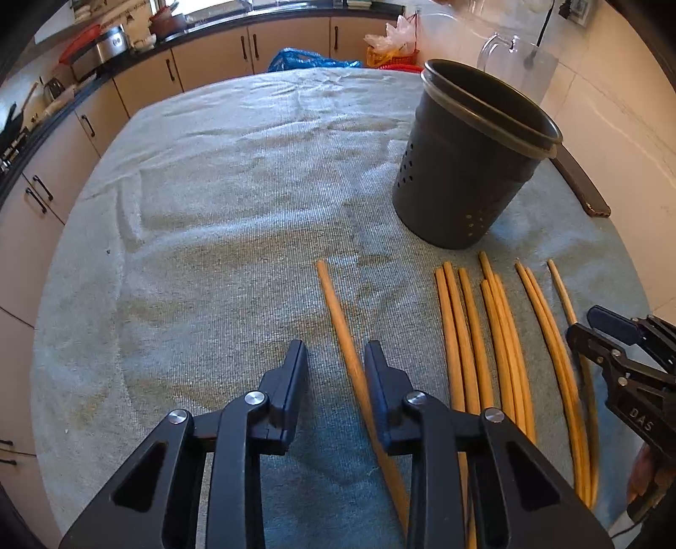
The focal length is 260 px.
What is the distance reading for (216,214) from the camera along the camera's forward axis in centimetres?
16.7

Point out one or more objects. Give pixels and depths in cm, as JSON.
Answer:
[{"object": "dark perforated utensil holder", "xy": [469, 169], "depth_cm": 10.5}, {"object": "grey-blue towel", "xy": [220, 203], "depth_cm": 17.2}]

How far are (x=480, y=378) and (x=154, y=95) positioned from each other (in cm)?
154.5

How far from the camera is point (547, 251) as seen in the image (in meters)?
0.167

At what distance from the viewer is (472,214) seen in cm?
13.0

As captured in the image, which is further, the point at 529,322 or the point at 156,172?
the point at 156,172

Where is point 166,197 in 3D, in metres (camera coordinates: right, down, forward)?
(-0.142, -0.070, 0.175)

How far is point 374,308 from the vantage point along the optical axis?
5.53 inches

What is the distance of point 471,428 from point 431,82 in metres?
0.140

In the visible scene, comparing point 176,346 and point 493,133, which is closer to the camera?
point 493,133

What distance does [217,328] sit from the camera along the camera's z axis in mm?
131

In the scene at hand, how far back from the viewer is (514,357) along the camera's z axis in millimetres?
124

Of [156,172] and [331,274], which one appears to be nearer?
[331,274]

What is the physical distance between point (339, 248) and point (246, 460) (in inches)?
4.97

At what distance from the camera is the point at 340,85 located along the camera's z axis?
0.276 meters

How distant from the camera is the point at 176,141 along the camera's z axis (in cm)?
21.5

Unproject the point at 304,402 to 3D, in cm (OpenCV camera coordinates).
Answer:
(-1.5, 5.9, 11.7)

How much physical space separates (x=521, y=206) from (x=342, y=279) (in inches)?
7.26
